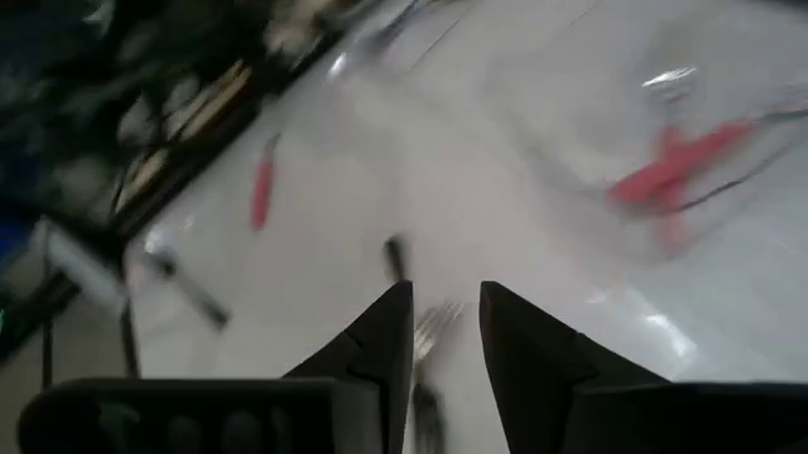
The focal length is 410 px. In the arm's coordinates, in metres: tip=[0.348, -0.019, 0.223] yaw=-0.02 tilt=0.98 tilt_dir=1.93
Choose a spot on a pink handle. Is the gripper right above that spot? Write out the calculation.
Pink handle: pixel (638, 187)
Going straight down, the gripper lands at: (580, 400)
Offset right in the image ≈ 0.074 m
Offset up in the image ≈ 0.152 m
Image right, in the arm's axes = (cos(yaw), sin(yaw)) = (cos(-0.02), sin(-0.02)) = (1.000, -0.020)
Image up, in the arm's axes = (-sin(yaw), cos(yaw)) = (0.020, 1.000)
Move = offset right * image right + offset up * image up = 0.074 * (1.000, -0.020) + 0.152 * (0.020, 1.000) = (0.077, 0.151) m
New position = tip + move = (0.348, -0.019) + (0.077, 0.151) = (0.425, 0.132) m
Distance to move = sqrt(0.077^2 + 0.151^2) = 0.169 m
Lined up (within 0.02 m)? 0.169 >= 0.02, so no
